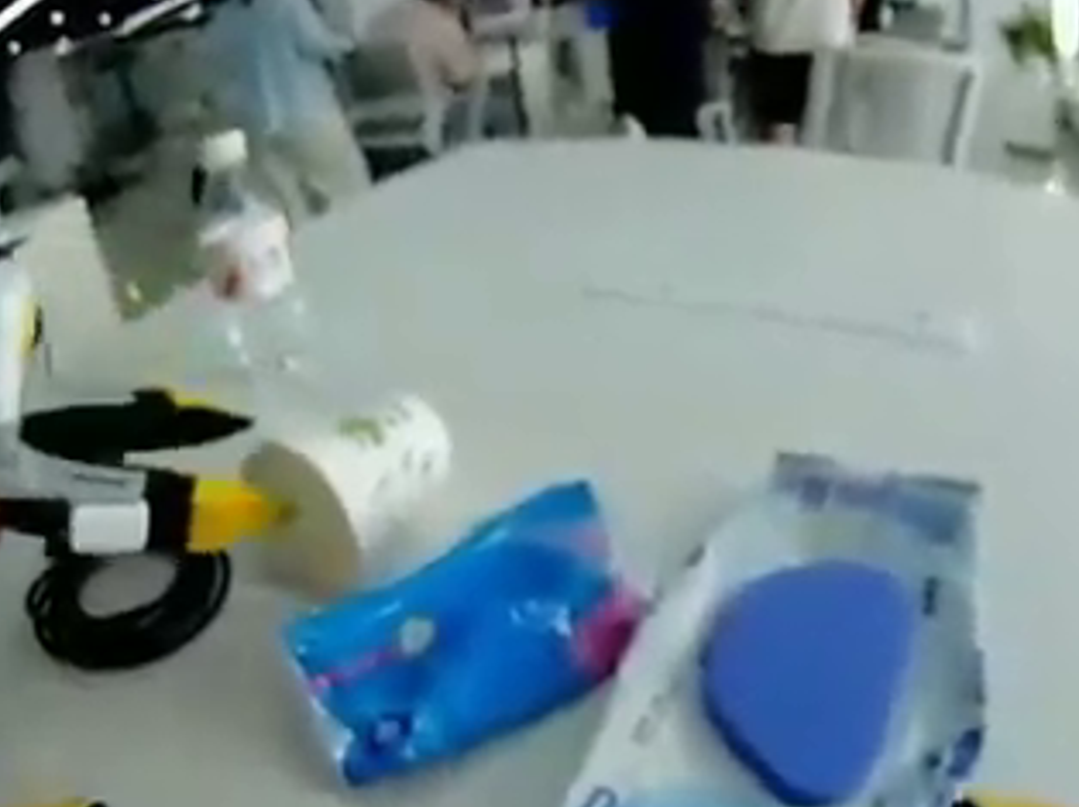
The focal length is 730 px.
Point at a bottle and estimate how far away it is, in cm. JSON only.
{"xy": [245, 252], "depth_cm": 44.0}
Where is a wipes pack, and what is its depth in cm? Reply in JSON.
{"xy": [788, 746], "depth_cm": 21.1}
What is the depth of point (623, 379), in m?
0.43
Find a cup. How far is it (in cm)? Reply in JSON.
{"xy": [359, 472], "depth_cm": 29.5}
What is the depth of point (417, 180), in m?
0.97
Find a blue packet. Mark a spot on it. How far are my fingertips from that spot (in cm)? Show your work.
Where the fingertips would meet: at (583, 790), depth ≈ 12.8 cm
Blue packet: at (445, 661), depth ≈ 24.9 cm
Forward = object depth − fingertip depth = 24.9 − 12.8 = 12.1 cm
Right of the fingertips ≈ -3.9 cm
Down from the fingertips ≈ 0.3 cm
Distance = √(forward² + right² + down²) = √(12.1² + (-3.9)² + 0.3²) = 12.7 cm
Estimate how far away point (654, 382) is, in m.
0.42
